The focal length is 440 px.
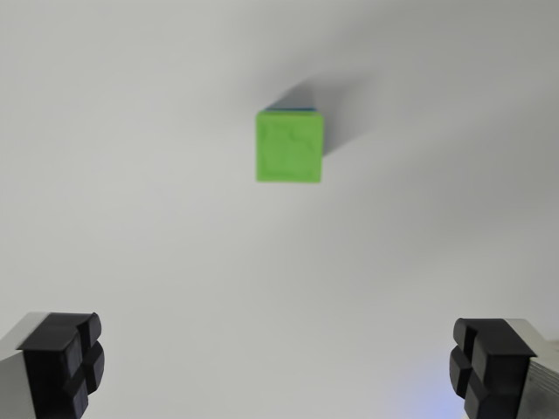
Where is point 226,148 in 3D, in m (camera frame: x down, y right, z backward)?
(-0.065, -0.062, -0.460)

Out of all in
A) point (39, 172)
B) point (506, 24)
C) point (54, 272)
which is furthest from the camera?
point (54, 272)

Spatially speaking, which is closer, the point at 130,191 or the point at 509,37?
the point at 509,37

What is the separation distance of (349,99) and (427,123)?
8.3 centimetres

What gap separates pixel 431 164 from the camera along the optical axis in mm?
463

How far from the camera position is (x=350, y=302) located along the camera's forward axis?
51.3cm

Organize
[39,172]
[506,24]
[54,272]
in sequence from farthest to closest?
[54,272] → [39,172] → [506,24]

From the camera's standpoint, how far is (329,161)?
0.463 metres

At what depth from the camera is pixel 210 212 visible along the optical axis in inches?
18.97

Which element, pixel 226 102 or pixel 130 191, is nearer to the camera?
pixel 226 102

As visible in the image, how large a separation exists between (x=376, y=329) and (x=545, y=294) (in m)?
0.195

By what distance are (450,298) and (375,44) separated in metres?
0.291

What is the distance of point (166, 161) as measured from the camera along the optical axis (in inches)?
18.31

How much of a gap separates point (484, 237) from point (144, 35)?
0.409 metres

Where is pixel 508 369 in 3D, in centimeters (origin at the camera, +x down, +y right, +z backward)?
(3.2, 4.5, -9.0)

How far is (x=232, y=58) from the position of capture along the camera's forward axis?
0.433 m

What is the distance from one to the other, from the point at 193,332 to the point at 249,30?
1.121ft

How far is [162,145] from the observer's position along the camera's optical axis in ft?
1.510

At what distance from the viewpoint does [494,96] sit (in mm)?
441

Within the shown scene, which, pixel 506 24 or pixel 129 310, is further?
pixel 129 310

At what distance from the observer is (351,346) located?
1.742 ft

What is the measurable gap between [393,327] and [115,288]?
32.6 cm

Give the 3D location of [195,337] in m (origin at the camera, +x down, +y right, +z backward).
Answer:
(0.151, -0.109, -0.529)
